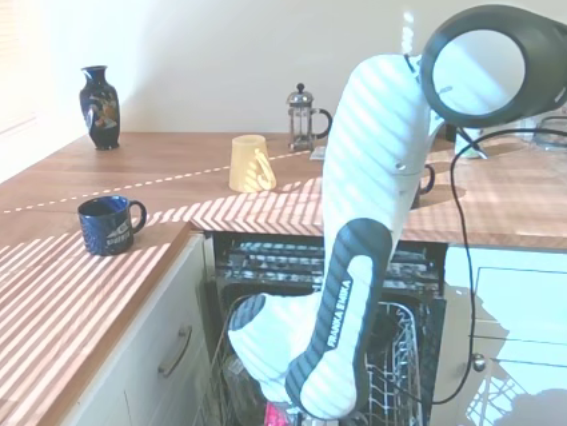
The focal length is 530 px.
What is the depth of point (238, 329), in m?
0.706
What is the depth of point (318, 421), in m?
0.746
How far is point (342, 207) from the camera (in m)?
0.584
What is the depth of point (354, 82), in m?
0.575
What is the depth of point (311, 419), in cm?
73.5
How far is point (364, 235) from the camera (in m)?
0.563
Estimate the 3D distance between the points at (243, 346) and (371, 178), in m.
0.289
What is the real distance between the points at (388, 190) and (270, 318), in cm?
24.1
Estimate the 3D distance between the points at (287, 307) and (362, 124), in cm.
27.3
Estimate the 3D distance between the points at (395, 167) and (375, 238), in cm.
7.8
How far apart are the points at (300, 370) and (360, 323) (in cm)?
9.2
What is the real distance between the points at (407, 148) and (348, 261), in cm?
13.3
